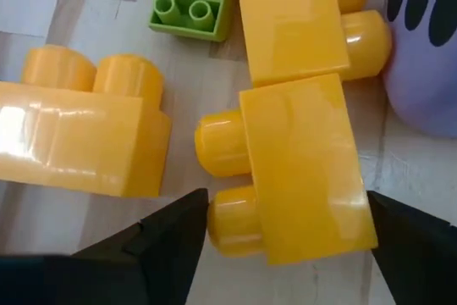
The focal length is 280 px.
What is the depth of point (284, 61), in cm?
9.5
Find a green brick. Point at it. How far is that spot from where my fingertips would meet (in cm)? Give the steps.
Where the fingertips would meet: pixel (287, 200), depth ≈ 10.9 cm
Green brick: pixel (196, 18), depth ≈ 11.5 cm
Ahead = object depth - fingertip depth = 11.5 - 10.9 = 0.6 cm
Right of the fingertips ≈ -3.7 cm
Down from the fingertips ≈ -7.5 cm
Straight-line distance = √(ahead² + right² + down²) = √(0.6² + (-3.7)² + (-7.5)²) = 8.4 cm
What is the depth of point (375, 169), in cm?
11.9
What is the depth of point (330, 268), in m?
0.11
